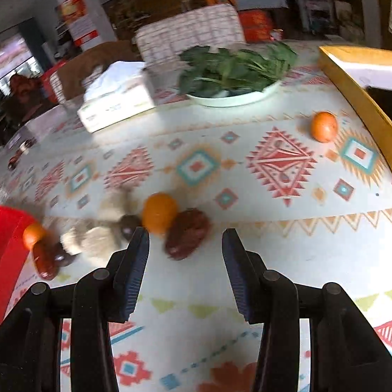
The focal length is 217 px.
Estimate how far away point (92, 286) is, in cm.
6.7
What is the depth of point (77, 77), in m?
0.824
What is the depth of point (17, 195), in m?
0.352
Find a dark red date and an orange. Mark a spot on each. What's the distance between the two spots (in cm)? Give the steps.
Dark red date: pixel (188, 237), depth ~ 15.9 cm
Orange: pixel (159, 212), depth ~ 17.2 cm
Offset in the image plane ~ 2.8 cm
Depth offset = 17.2 - 15.9 = 1.3 cm
Total distance = sqrt(offset in the image plane**2 + depth offset**2) = sqrt(2.8**2 + 1.3**2) = 3.1 cm
